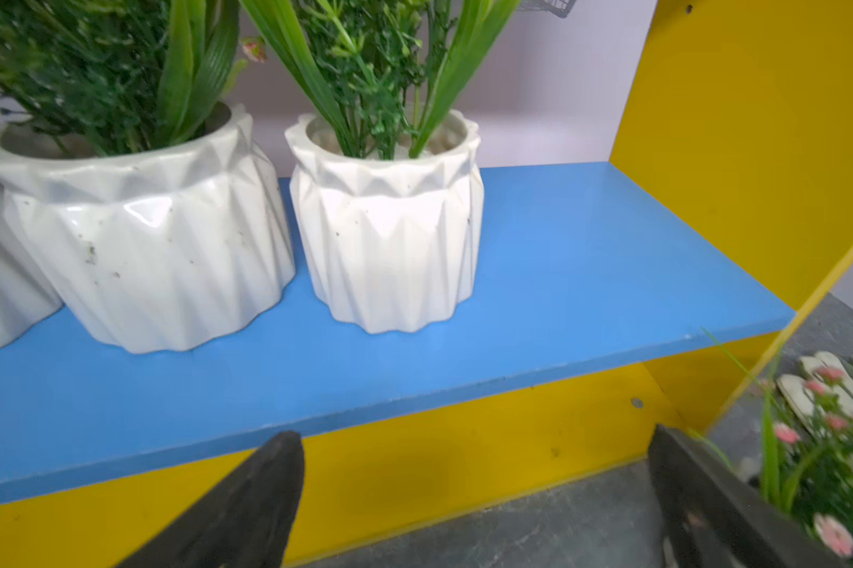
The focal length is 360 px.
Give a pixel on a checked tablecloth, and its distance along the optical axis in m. I can't spot any checked tablecloth.
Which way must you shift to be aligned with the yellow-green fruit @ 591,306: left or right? I can't see the yellow-green fruit here.
Distance from the jaw tips to the blue board @ 591,275 along the approach axis in m? A rough figure will do. 0.13 meters more.
Along the approach direction, how far must the gripper still advance to reach the white pots @ 391,242 in m? A rough figure will do. The white pots @ 391,242 are 0.07 meters ahead.
